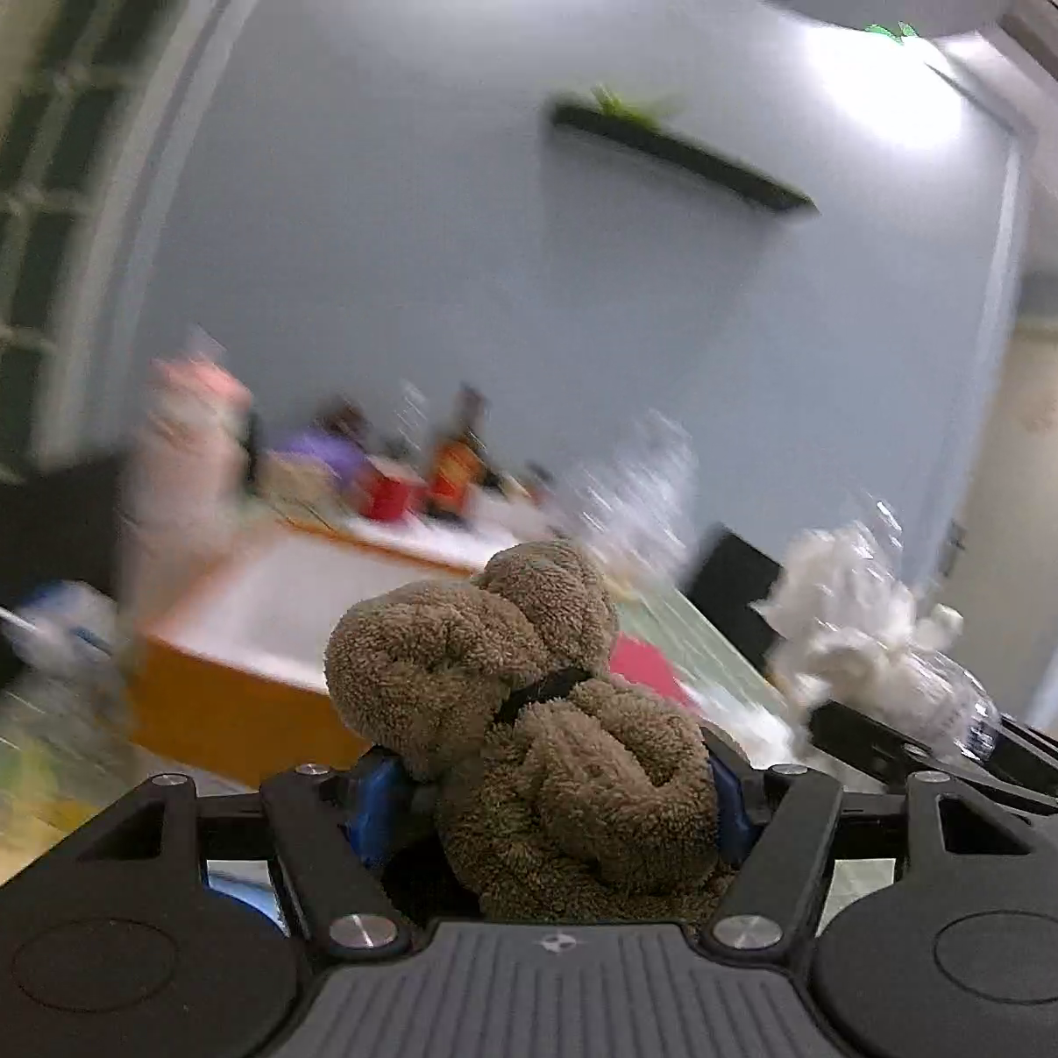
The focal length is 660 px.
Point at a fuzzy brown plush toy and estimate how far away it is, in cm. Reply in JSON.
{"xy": [576, 805], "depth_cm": 11.3}
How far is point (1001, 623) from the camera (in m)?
2.36
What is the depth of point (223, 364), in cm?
115.3
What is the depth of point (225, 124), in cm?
97.3
